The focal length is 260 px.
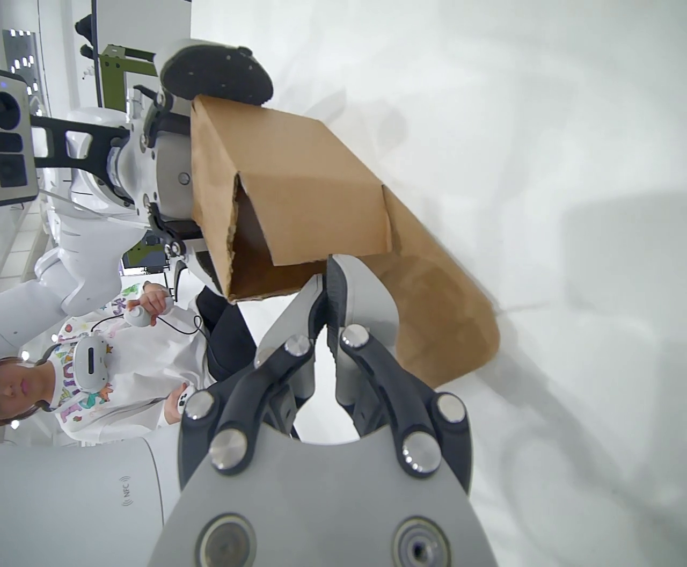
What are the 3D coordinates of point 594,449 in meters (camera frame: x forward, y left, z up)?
(0.077, -0.086, -0.064)

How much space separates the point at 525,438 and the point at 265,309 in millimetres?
297

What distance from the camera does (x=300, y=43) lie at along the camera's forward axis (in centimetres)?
18.0

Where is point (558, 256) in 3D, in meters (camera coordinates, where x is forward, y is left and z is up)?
(0.081, -0.070, 0.003)

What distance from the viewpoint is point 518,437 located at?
0.098 meters

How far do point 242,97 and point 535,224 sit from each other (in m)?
0.160

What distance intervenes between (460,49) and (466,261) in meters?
0.083

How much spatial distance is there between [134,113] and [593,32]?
0.289 metres

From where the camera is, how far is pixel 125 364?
2.272ft

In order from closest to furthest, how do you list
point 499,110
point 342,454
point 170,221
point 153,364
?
1. point 342,454
2. point 499,110
3. point 170,221
4. point 153,364

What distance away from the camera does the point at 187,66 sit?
114 millimetres

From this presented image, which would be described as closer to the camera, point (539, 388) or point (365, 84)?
point (539, 388)

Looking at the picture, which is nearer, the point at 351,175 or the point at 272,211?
the point at 272,211

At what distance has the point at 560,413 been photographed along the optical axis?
85mm

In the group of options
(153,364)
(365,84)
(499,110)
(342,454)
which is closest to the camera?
(342,454)

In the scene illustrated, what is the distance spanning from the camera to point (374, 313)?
92 millimetres

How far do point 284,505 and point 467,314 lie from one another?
95mm

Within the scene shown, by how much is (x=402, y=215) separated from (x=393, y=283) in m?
0.038

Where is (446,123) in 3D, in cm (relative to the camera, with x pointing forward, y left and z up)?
(10.5, -4.3, 5.9)

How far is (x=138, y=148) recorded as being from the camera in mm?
168

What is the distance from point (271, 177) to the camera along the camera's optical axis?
0.106 meters

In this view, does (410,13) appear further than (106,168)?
No

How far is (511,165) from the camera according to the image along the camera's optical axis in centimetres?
8.9
